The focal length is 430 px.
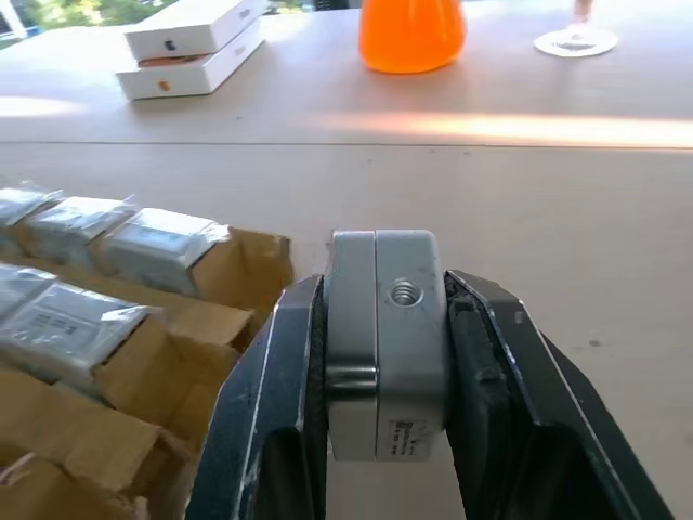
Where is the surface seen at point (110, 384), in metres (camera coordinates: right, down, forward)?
(-0.067, 0.037, 0.125)

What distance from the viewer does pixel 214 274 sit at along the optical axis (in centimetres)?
16.0

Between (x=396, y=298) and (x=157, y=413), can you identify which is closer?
(x=396, y=298)

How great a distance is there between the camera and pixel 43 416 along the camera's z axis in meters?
0.127

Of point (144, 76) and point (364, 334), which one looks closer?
point (364, 334)

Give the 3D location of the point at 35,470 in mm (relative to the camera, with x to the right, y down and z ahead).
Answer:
(-80, 56, 111)

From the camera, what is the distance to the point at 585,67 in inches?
13.10

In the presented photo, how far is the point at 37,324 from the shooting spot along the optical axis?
5.42 inches

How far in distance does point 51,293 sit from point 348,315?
124mm

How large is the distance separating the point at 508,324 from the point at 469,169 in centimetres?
19.7

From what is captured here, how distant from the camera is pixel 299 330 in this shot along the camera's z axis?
70 mm

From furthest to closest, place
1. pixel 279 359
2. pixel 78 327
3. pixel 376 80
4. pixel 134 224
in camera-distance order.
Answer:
pixel 376 80 > pixel 134 224 > pixel 78 327 > pixel 279 359

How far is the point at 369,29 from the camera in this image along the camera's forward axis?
0.343 meters

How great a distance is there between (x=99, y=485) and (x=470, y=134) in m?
0.264

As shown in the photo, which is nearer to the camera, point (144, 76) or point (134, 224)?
point (134, 224)

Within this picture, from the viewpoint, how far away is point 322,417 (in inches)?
2.58

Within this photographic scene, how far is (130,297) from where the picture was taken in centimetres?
16.0

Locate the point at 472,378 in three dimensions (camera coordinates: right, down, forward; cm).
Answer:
(1.9, 1.7, 6.2)

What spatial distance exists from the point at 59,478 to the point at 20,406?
0.031 m

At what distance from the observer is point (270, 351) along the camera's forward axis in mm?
66

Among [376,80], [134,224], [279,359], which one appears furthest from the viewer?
[376,80]

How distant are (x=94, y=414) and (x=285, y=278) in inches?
3.15
